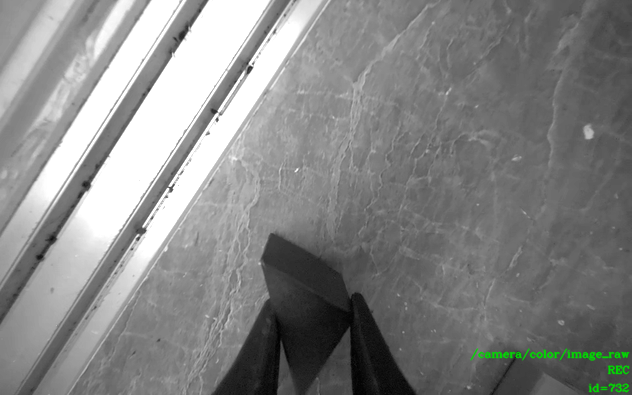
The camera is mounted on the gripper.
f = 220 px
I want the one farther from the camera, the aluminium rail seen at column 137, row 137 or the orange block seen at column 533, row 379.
orange block
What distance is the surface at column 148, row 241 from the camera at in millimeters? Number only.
105
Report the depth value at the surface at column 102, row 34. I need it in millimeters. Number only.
92
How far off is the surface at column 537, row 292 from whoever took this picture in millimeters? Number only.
129
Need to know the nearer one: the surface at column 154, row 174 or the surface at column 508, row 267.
surface at column 154, row 174
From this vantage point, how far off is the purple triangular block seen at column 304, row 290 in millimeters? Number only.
84
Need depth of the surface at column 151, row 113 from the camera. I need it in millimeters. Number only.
100
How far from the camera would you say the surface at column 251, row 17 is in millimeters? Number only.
100
